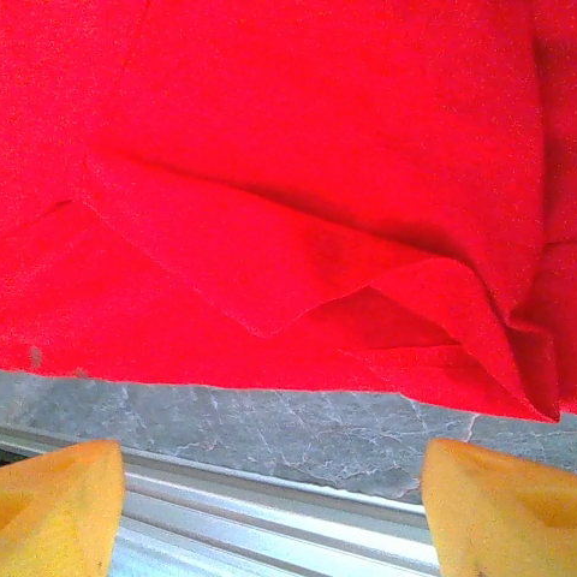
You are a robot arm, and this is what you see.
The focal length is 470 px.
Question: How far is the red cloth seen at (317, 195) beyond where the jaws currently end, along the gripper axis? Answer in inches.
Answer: 3.1 inches ahead.

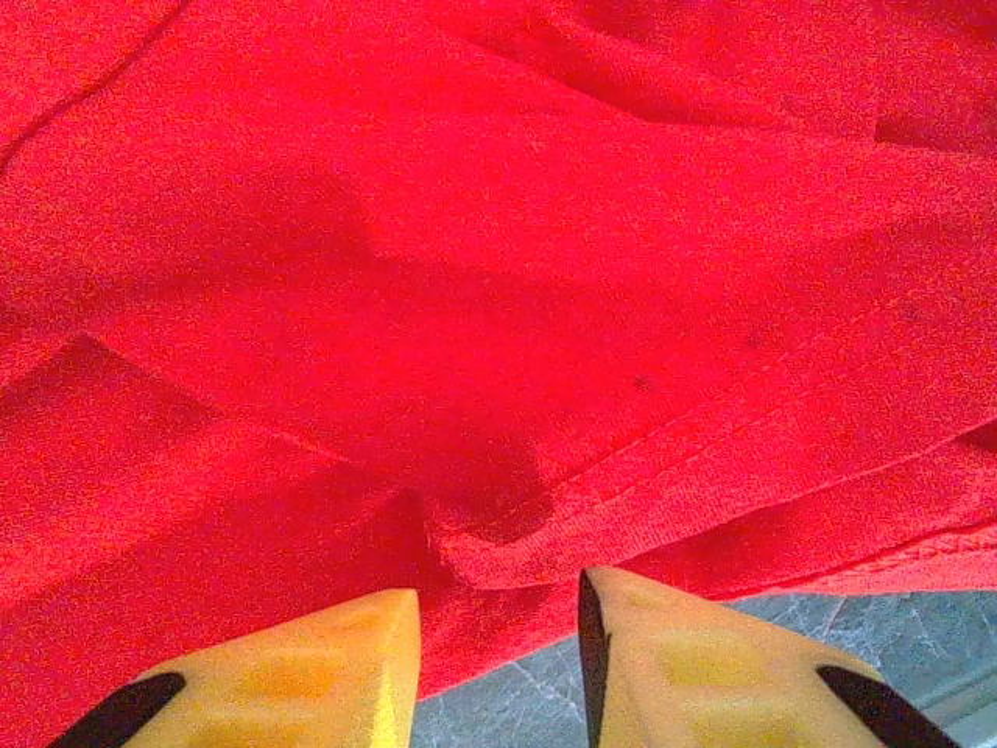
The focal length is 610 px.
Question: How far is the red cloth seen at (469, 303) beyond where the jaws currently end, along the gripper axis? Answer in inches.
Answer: 0.9 inches ahead.

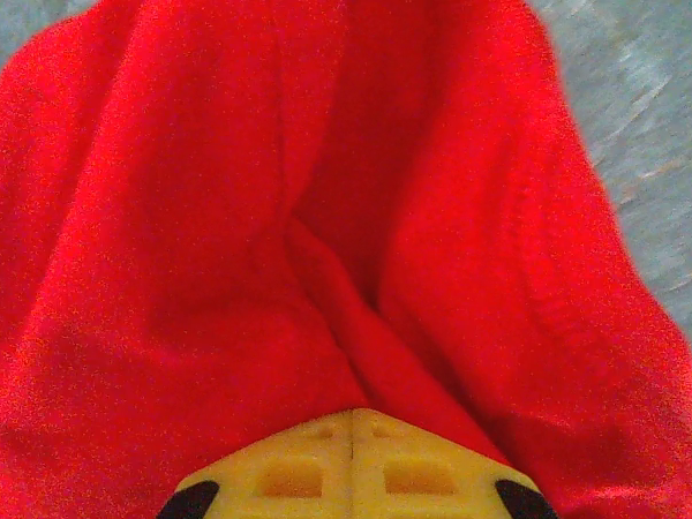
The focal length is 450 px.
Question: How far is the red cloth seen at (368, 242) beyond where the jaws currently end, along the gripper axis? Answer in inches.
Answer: 0.7 inches ahead.

